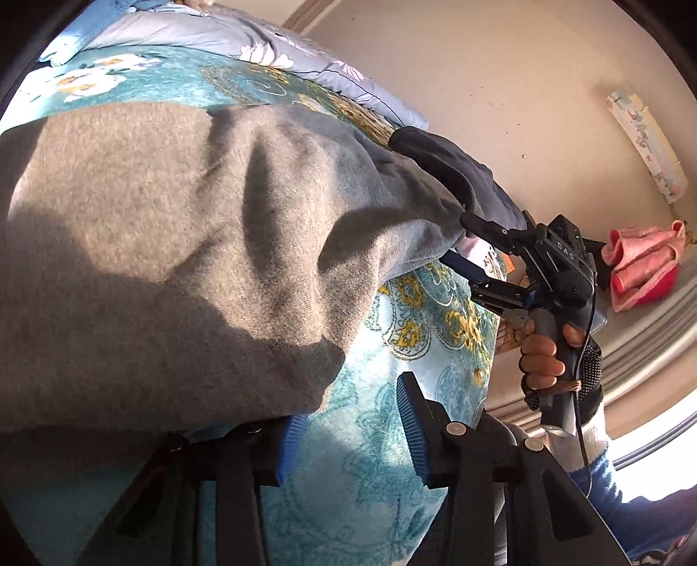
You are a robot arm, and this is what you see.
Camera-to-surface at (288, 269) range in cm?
Close to 11.2 cm.
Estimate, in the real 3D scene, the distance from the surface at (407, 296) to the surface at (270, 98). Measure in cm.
approx 31.3 cm
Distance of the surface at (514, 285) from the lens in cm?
It's 24.5 cm away.
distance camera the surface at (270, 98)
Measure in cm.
The surface at (270, 98) sits about 26.2 cm away.
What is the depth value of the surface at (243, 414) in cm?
Its depth is about 7.7 cm.
